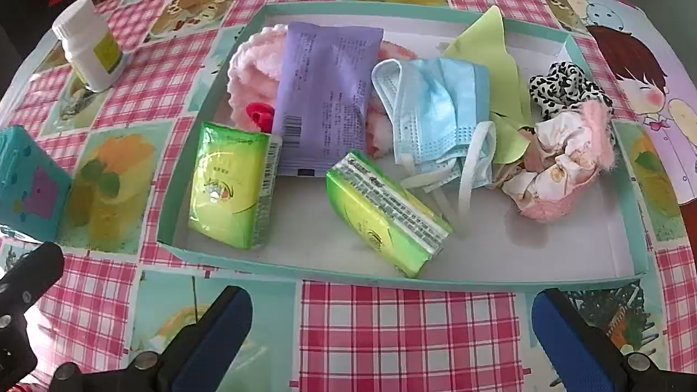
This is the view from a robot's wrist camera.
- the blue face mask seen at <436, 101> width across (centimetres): 5.5
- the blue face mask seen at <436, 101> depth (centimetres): 19.2
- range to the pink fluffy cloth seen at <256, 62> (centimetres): 20.6
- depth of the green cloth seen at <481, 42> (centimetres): 25.6
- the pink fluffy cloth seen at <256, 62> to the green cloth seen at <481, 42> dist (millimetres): 180
